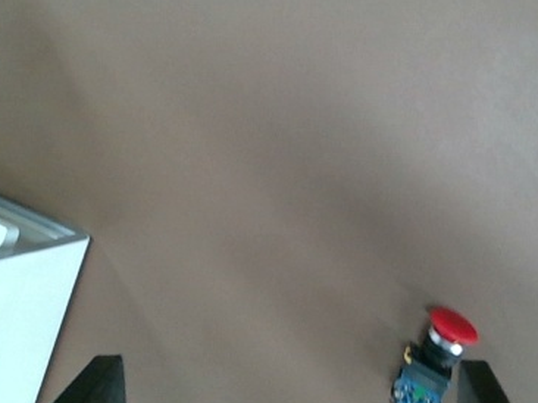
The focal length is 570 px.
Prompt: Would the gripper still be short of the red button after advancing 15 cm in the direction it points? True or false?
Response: true

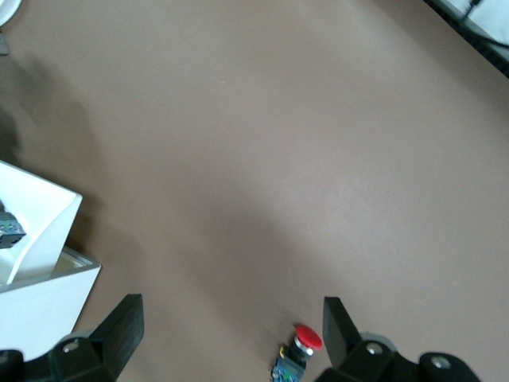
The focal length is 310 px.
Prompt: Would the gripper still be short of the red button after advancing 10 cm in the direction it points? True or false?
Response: true

